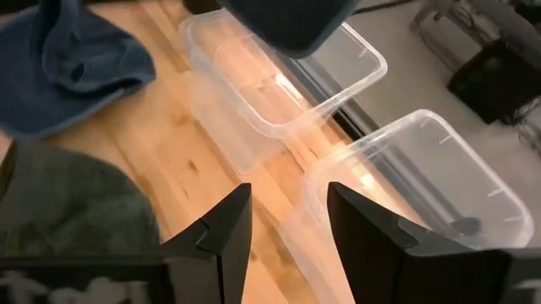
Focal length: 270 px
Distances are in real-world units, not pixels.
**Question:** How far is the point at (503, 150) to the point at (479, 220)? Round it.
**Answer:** 2.23 metres

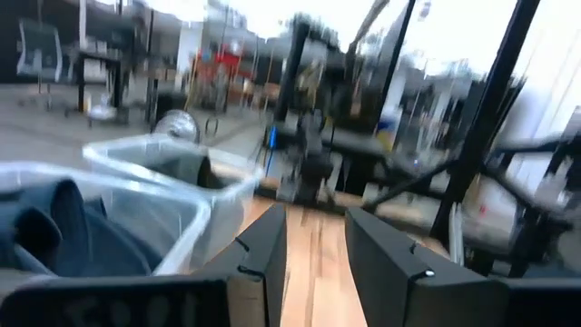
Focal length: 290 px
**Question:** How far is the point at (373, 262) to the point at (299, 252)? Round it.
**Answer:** 0.52 metres

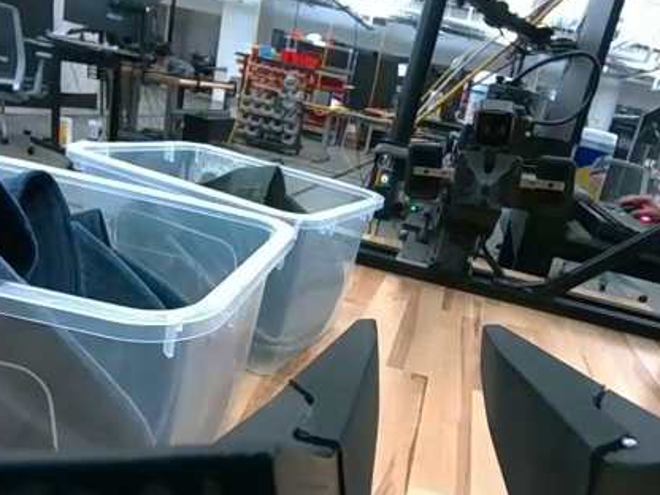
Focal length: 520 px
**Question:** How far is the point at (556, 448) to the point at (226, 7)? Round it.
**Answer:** 5.03 metres

